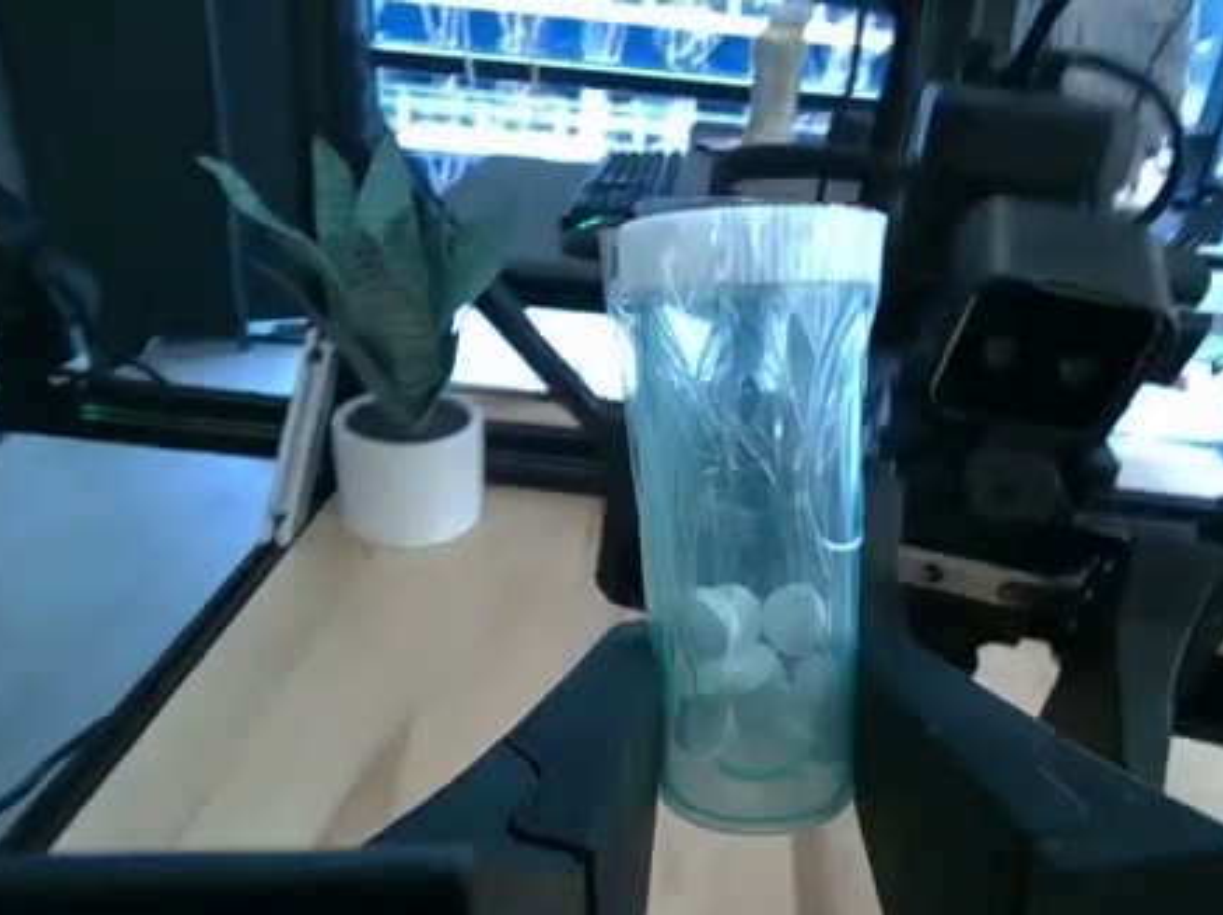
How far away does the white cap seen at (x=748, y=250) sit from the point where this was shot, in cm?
~9 cm.
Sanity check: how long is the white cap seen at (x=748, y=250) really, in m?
~0.03 m.
